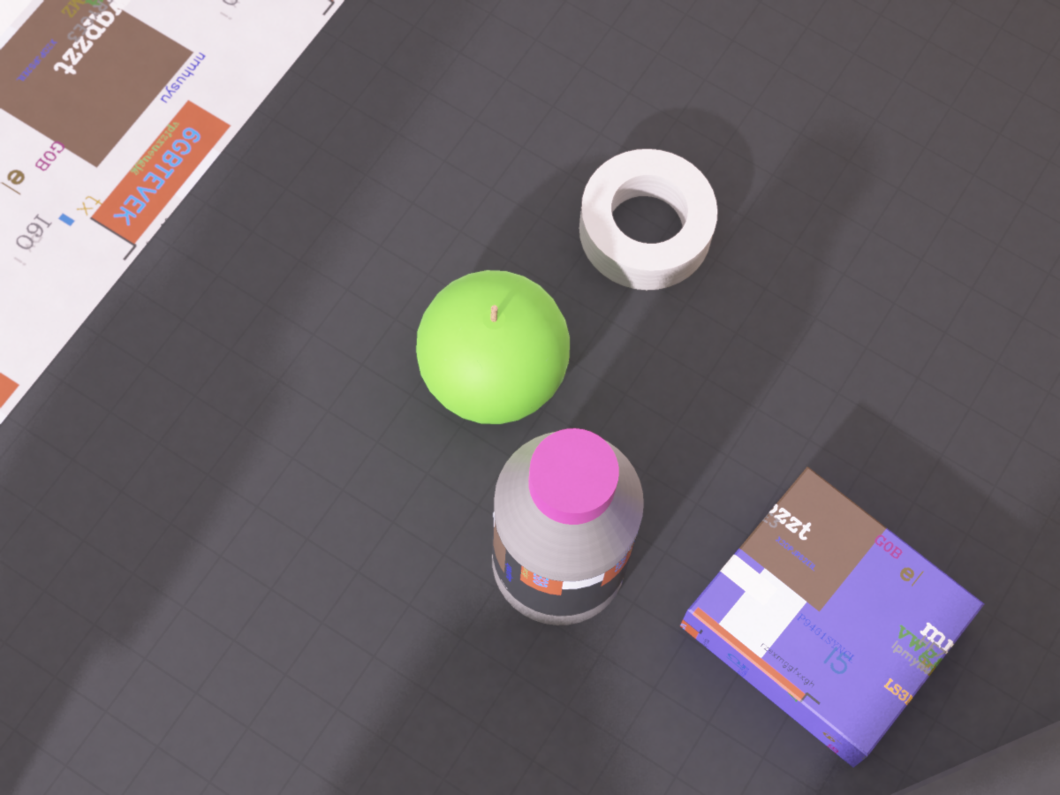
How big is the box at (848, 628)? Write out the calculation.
Real size ≈ 8.4 cm
Edge pixels: (743, 542), (920, 687)
Apparent size = √((920 - 743)² + (687 - 542)²) = 229 px
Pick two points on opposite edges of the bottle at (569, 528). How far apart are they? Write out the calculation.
Real size ≈ 5.1 cm
Edge pixels: (493, 505), (632, 547)
Apparent size = √((632 - 493)² + (547 - 505)²) = 145 px
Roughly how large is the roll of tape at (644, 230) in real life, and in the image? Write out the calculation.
Real size ≈ 6.0 cm
Edge pixels: (630, 287), (664, 151)
Apparent size = √((664 - 630)² + (287 - 151)²) = 140 px
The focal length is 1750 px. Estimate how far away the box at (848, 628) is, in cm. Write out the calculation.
Depth = focal length · real size / apparent size = 1750 · 8.4 / 229 = 64.2 cm
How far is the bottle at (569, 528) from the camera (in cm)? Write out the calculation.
Depth = focal length · real size / apparent size = 1750 · 5.1 / 145 = 61.6 cm
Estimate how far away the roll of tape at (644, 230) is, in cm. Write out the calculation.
Depth = focal length · real size / apparent size = 1750 · 6.0 / 140 = 75.0 cm
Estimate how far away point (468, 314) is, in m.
0.664
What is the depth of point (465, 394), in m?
0.668
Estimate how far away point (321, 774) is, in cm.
65.5
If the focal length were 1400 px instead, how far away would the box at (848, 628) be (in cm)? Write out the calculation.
Depth = focal length · real size / apparent size = 1400 · 8.4 / 229 = 51.4 cm
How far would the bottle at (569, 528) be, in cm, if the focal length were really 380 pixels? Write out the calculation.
Depth = focal length · real size / apparent size = 380 · 5.1 / 145 = 13.4 cm
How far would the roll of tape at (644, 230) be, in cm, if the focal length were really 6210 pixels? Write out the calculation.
Depth = focal length · real size / apparent size = 6210 · 6.0 / 140 = 266.1 cm
